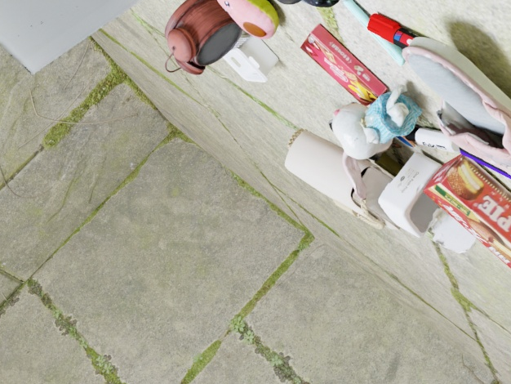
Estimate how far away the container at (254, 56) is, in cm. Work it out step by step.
Opposite edges: (230, 50), (266, 81)
True size ≈ 8.6 cm
Size in the image = sqrt((266 - 230)^2 + (81 - 50)^2) = 48 px
Focal length ≈ 750 px
Distance from the camera = focal length * true size / size in the image = 750 * 8.6 / 48 = 134.4 cm
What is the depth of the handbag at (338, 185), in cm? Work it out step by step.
Opposite edges: (283, 161), (394, 227)
True size ≈ 21.6 cm
Size in the image = sqrt((394 - 283)^2 + (227 - 161)^2) = 129 px
Distance from the camera = focal length * true size / size in the image = 750 * 21.6 / 129 = 125.6 cm
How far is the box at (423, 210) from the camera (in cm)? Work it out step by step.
Opposite edges: (395, 176), (475, 242)
True size ≈ 16.0 cm
Size in the image = sqrt((475 - 395)^2 + (242 - 176)^2) = 104 px
Distance from the camera = focal length * true size / size in the image = 750 * 16.0 / 104 = 115.4 cm
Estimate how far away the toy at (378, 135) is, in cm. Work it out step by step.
Opposite edges: (334, 112), (365, 201)
True size ≈ 13.0 cm
Size in the image = sqrt((365 - 334)^2 + (201 - 112)^2) = 94 px
Distance from the camera = focal length * true size / size in the image = 750 * 13.0 / 94 = 103.7 cm
